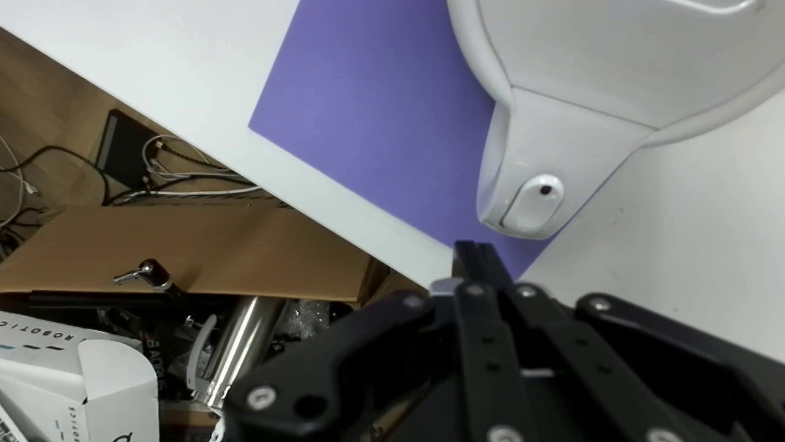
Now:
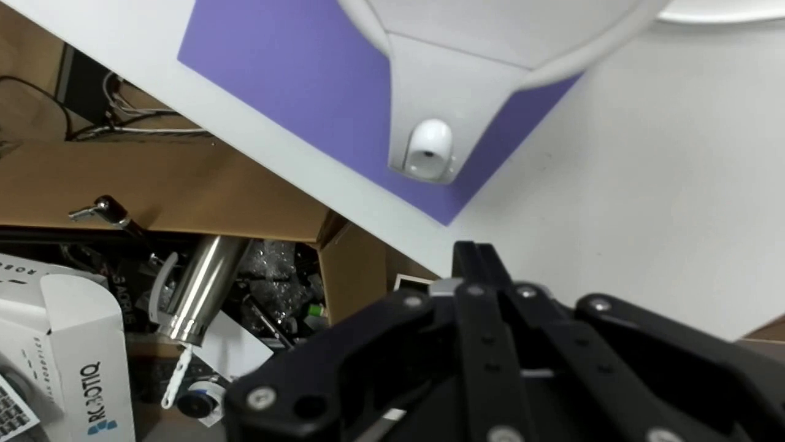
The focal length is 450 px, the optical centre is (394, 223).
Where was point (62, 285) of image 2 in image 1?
[100, 351]
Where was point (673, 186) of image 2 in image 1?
[755, 236]
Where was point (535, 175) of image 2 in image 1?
[607, 229]
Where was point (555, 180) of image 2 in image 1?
[628, 233]
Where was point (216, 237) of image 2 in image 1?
[253, 298]
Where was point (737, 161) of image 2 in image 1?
out of view
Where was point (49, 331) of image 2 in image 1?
[85, 400]
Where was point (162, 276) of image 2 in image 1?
[201, 340]
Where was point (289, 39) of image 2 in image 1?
[357, 104]
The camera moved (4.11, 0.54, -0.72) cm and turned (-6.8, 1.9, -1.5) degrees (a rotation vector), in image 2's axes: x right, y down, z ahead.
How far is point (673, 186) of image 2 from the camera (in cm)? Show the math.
In image 1: (755, 236)
Lens distortion: small
With the camera's turn undone = (755, 236) rotated by (6.8, -1.9, 1.5) degrees = (732, 192)
Shift in x = 732 - 673 = 59 px
Pixels from centre = 732 - 394 = 338 px
Depth = (focal length · move right - pixels from centre · move ahead) / shift = (450 · 4.11 - 338 · (-0.72)) / 59 = (1849.5 - (-243.36)) / 59 = 2092.86 / 59 = 35.5 cm
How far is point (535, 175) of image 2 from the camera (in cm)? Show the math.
In image 1: (607, 229)
Lens distortion: small
With the camera's turn undone = (607, 229) rotated by (6.8, -1.9, 1.5) degrees = (590, 181)
Shift in x = 590 - 535 = 55 px
Pixels from centre = 590 - 394 = 196 px
Depth = (focal length · move right - pixels from centre · move ahead) / shift = (450 · 4.11 - 196 · (-0.72)) / 55 = (1849.5 - (-141.12)) / 55 = 1990.62 / 55 = 36.2 cm
